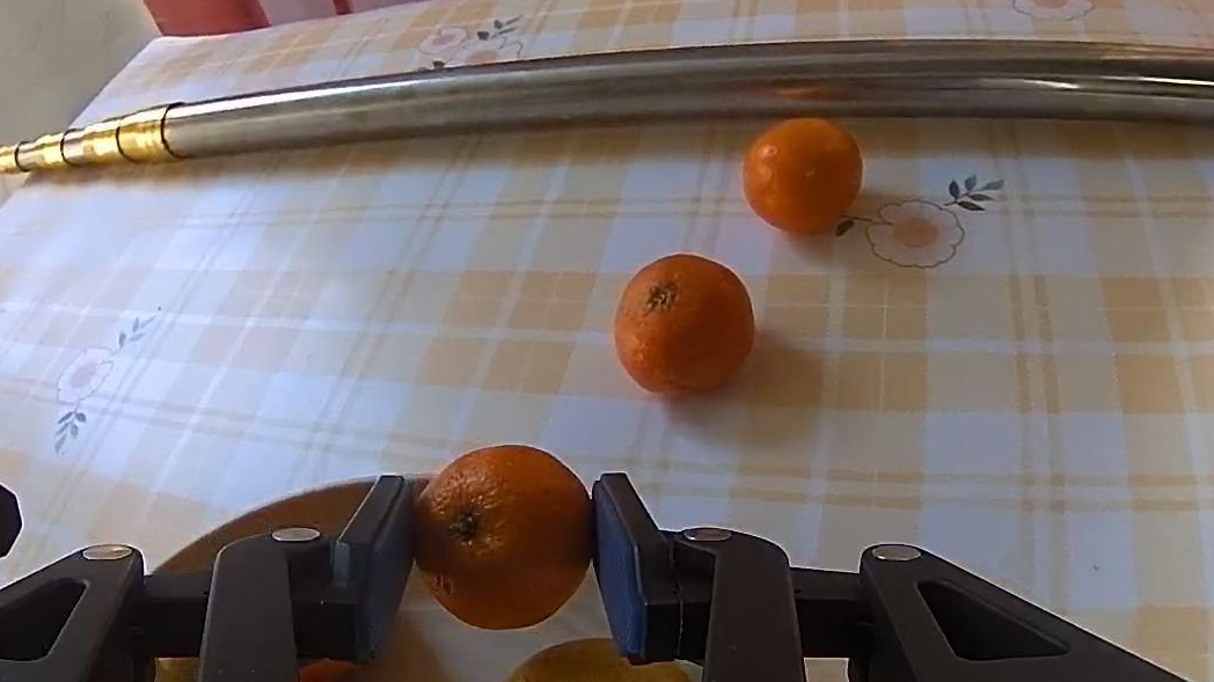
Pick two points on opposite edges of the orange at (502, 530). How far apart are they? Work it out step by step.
True size ≈ 3.0 cm
Opposite edges: (502, 446), (502, 628)
Apparent size = 628 − 446 = 182 px
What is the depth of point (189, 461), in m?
0.28
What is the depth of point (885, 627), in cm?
7.3
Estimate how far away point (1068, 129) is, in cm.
25.4
